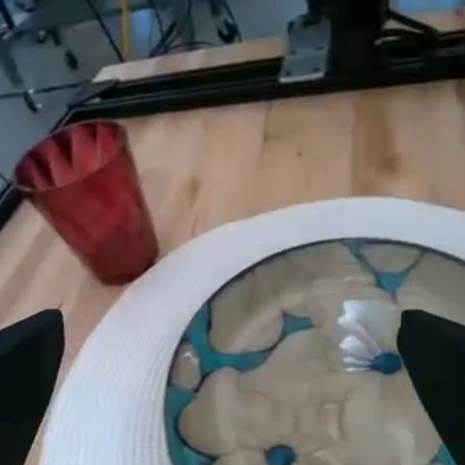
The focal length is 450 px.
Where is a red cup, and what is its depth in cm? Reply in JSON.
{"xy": [99, 181], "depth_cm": 32.0}
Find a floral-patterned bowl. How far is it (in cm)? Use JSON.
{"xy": [299, 424], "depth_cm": 26.1}
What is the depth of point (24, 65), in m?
3.499
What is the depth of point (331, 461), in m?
0.241
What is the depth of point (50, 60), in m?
3.428
